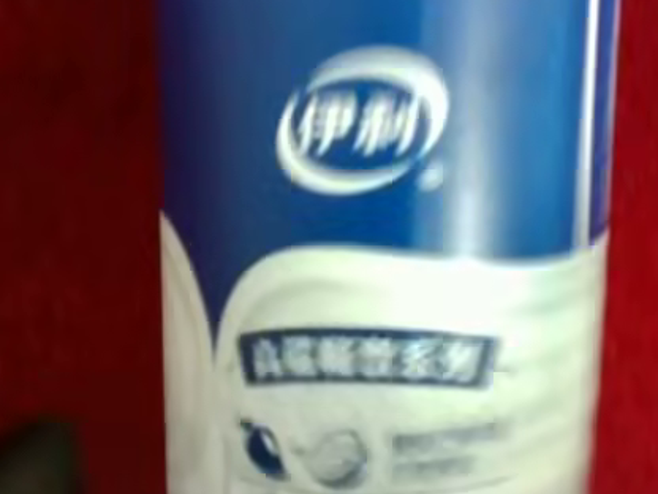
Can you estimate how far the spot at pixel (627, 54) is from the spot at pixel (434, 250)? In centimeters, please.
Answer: ~6.4 centimeters
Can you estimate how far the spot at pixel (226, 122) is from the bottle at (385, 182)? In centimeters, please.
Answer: ~1.5 centimeters
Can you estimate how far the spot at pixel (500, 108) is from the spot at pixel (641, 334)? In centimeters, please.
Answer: ~7.3 centimeters
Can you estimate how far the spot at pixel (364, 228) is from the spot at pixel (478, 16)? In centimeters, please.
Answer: ~2.0 centimeters
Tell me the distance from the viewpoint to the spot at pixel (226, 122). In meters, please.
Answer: Estimated at 0.086 meters.
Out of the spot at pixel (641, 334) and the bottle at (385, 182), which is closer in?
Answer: The bottle at (385, 182) is closer to the camera.
